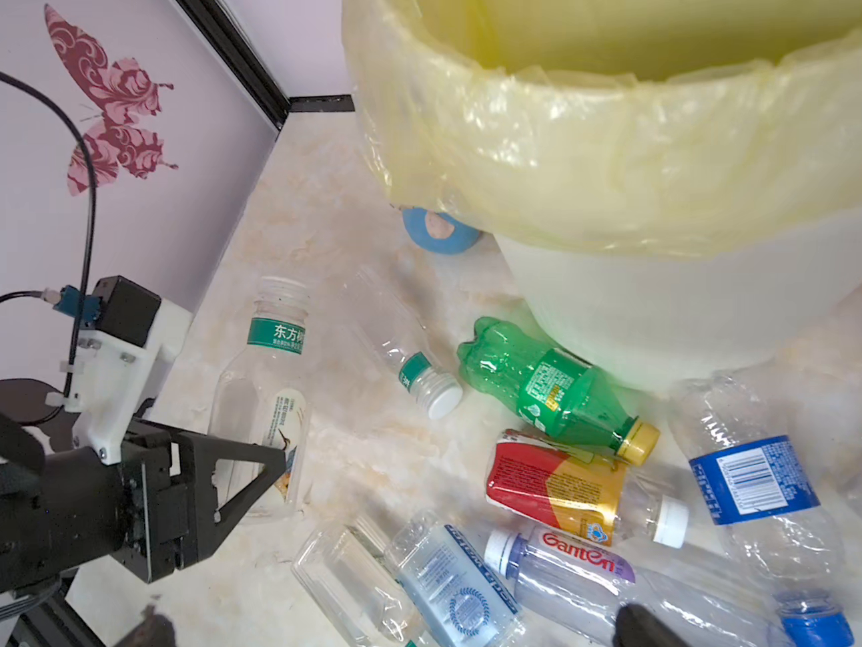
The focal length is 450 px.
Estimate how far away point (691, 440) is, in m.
0.307
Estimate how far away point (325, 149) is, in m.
0.619
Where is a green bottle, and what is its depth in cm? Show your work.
Location: (556, 391)
Edge pixels: (462, 343), (654, 444)
Apparent size = √((654 − 462)² + (444 − 343)²) = 217 px
Real size ≈ 16.0 cm
Distance = focal length × real size ÷ apparent size = 450 × 16.0 ÷ 217 = 33.2 cm
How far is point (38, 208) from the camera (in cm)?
51.1
